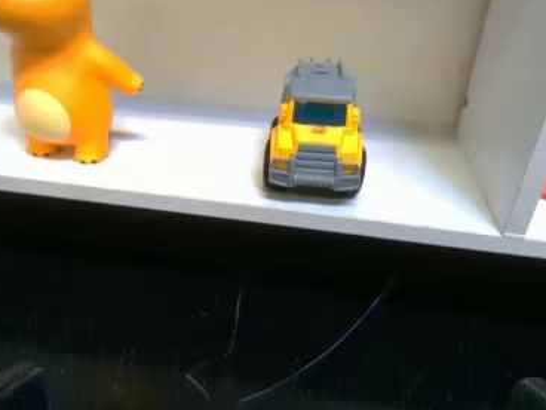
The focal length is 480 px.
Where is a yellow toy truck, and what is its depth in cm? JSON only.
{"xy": [316, 158], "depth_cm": 28.4}
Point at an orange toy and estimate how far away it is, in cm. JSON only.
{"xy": [66, 69], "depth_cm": 30.9}
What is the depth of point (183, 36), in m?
0.446
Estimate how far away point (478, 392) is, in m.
0.296
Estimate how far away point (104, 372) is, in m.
0.301
